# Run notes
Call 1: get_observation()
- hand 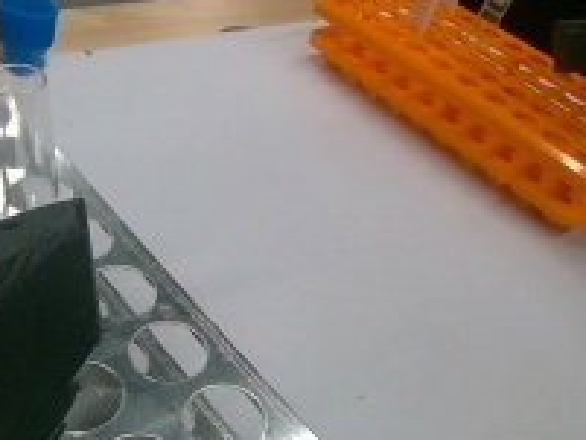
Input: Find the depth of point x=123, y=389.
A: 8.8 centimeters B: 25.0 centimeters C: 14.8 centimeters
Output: C
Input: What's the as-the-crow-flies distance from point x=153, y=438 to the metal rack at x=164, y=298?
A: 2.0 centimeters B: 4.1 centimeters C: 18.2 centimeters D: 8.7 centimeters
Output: B
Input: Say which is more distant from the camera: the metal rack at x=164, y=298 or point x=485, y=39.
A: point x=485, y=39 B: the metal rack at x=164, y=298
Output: A
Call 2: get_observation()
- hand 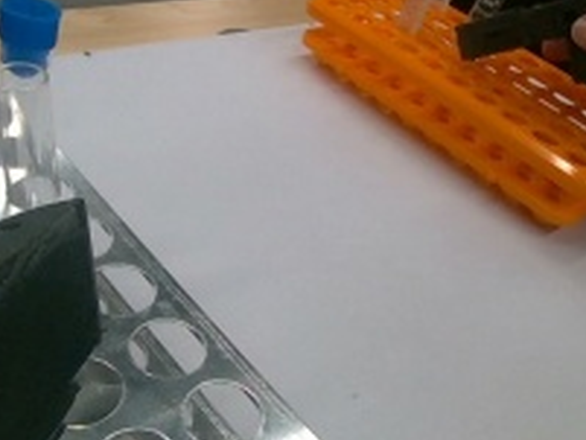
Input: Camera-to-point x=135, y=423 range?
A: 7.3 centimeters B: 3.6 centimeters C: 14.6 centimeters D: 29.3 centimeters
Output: C
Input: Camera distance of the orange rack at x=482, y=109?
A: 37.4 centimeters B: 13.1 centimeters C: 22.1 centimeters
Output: A
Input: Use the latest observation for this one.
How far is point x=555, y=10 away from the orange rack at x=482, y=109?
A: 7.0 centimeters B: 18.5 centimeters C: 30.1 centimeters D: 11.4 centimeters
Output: A
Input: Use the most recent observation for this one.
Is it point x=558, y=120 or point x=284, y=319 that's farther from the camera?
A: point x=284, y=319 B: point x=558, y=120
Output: B
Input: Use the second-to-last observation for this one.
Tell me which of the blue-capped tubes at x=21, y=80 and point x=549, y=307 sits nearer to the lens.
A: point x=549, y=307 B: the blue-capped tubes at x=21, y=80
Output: B
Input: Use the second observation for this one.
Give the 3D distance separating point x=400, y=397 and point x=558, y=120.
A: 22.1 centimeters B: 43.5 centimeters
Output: A
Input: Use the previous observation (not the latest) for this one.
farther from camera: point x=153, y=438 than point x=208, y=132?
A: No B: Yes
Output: A
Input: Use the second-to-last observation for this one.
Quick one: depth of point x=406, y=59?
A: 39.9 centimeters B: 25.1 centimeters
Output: A
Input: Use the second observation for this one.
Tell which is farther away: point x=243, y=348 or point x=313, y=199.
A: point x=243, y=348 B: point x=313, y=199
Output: B
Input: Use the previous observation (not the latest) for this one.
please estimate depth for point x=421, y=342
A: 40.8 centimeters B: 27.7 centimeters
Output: B
